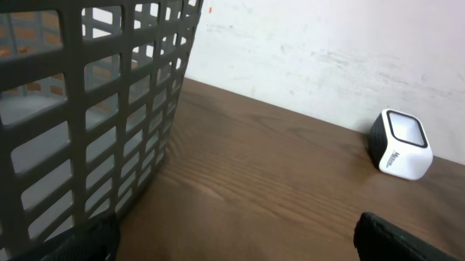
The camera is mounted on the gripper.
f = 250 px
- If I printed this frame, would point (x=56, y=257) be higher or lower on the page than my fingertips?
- In the frame, point (x=56, y=257) appears lower than the fingertips.
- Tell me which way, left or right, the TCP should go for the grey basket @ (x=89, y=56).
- It's left for the grey basket @ (x=89, y=56).
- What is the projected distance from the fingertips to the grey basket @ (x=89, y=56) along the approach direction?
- Around 1.6 in forward.
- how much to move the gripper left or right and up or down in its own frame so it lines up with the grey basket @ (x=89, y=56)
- Move the gripper 2.5 in left and 2.2 in up.
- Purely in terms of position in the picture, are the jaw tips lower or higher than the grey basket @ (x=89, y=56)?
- The jaw tips are lower in the picture.
